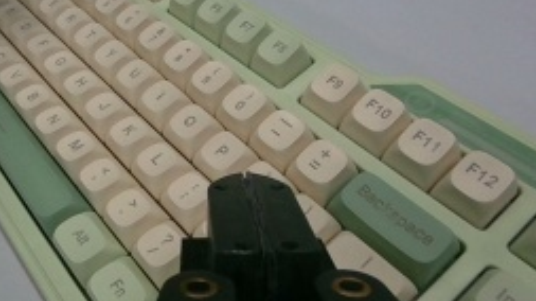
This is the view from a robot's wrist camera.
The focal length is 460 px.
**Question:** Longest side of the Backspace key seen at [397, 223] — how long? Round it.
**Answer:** 4 centimetres.

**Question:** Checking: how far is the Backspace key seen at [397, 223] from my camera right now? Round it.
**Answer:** 13 centimetres.

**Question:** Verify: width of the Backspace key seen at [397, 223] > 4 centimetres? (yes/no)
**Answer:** No.

